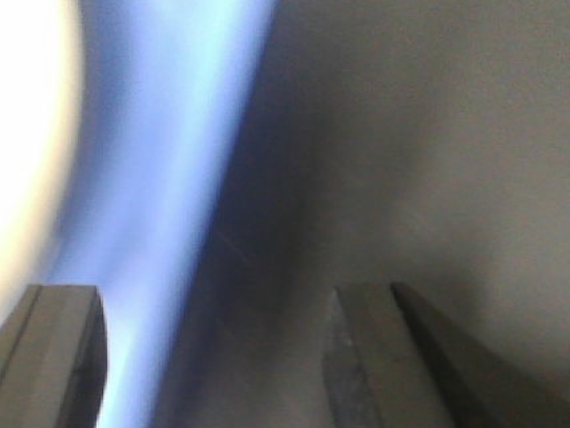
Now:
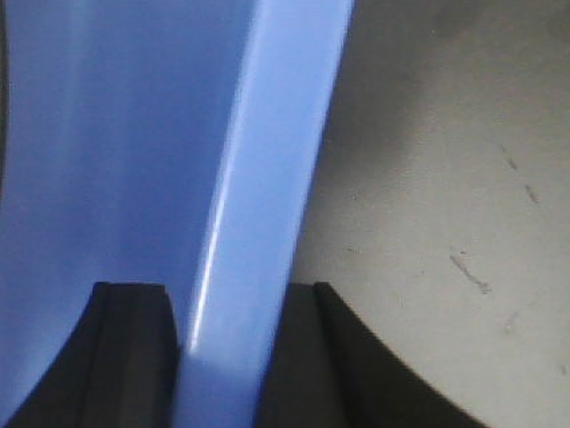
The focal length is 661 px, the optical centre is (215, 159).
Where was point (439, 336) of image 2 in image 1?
out of view
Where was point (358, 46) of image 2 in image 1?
[561, 139]
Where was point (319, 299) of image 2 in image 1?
on the gripper
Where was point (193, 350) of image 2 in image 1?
moved
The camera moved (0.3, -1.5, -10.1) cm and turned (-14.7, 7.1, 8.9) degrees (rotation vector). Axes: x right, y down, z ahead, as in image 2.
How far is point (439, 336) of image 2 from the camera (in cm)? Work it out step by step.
In image 1: out of view, so can't triangulate
Depth by eye ≈ 26.1 cm
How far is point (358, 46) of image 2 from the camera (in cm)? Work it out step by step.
In image 1: (561, 139)
Lens distortion: small
Without the rotation = (561, 139) rotated by (14.7, -7.1, -8.9) degrees = (457, -77)
Disparity in y = -77 - 46 = -123 px
Pixels from centre = -77 - 159 = -236 px
Depth = (focal length · move down - pixels from centre · move ahead) / disparity = (661 · (-1.5) - (-236) · (-10.1)) / (-123) = (-991.5 - 2383.6) / (-123) = -3375.1 / (-123) = 27.4 cm
